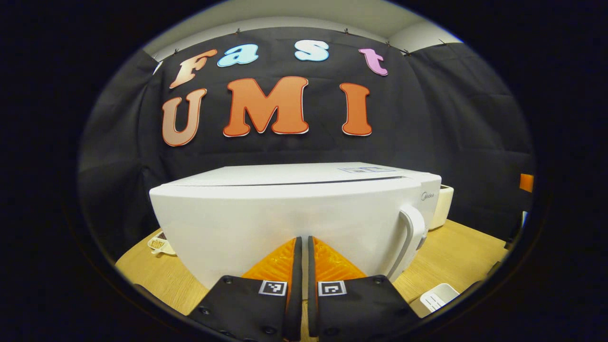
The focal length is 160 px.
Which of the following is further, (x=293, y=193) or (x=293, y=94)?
(x=293, y=94)

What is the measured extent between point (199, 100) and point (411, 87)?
1287mm

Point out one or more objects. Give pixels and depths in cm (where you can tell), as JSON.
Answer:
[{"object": "white microwave oven", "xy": [294, 209], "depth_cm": 13.1}, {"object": "divided dish", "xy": [159, 244]}, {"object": "small white tray", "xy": [437, 299]}]

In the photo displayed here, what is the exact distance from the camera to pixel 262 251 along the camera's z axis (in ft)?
0.430

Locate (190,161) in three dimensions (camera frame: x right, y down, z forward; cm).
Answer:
(-53.5, -6.5, 57.2)

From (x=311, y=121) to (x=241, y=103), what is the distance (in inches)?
13.00

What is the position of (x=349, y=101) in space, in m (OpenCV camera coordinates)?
(0.230, -0.404, 0.650)

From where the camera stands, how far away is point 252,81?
55.7 centimetres

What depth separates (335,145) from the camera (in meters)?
0.671

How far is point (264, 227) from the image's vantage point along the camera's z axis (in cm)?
13.0

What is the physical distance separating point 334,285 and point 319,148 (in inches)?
25.08

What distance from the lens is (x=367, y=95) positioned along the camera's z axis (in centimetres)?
66.2

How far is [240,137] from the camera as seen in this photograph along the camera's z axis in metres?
0.596

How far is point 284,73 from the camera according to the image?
577 mm

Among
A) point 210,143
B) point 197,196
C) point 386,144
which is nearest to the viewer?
point 197,196

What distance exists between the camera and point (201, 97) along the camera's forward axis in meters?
0.521

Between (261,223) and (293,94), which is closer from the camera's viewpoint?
(261,223)

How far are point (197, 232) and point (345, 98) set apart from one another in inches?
31.03
